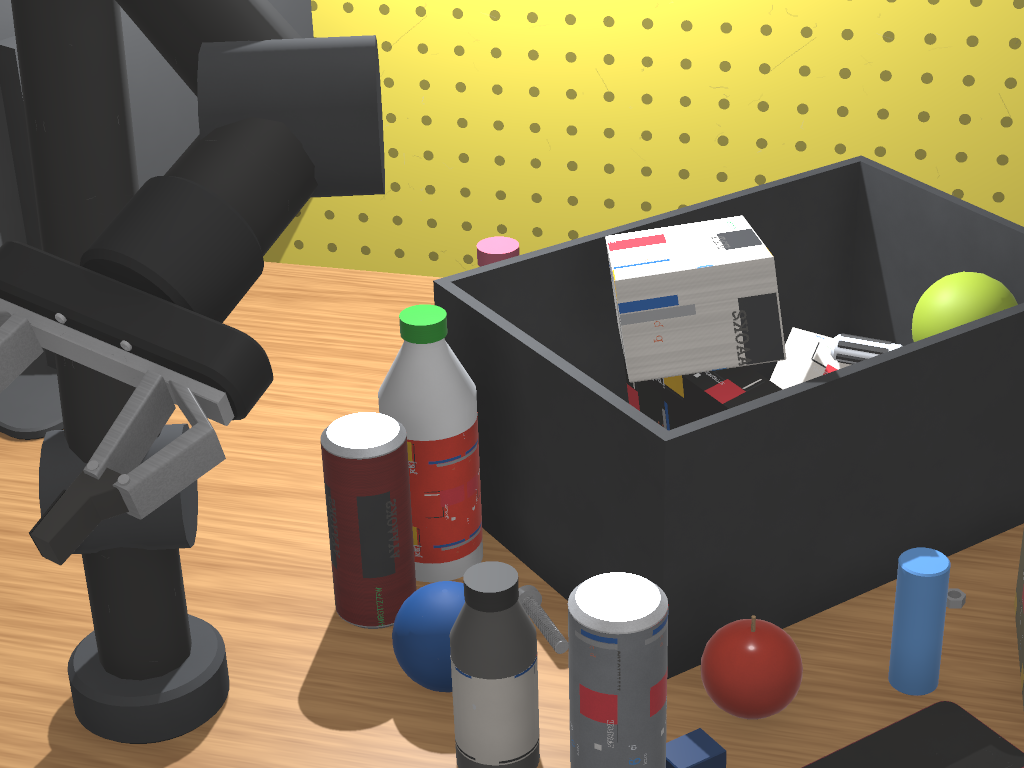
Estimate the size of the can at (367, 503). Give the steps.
True span ≈ 14.0 cm
Edge pixels: (361, 412), (377, 628)
Apparent span = √((377 − 361)² + (628 − 412)²) = 217 px
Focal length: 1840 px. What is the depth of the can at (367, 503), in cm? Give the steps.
Distance = focal length × true span / apparent span = 1840 × 14.0 / 217 = 118.7 cm
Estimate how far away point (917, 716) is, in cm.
107.6
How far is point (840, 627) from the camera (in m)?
1.168
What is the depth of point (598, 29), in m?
1.591
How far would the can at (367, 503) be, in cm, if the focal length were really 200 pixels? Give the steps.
Distance = focal length × true span / apparent span = 200 × 14.0 / 217 = 12.9 cm
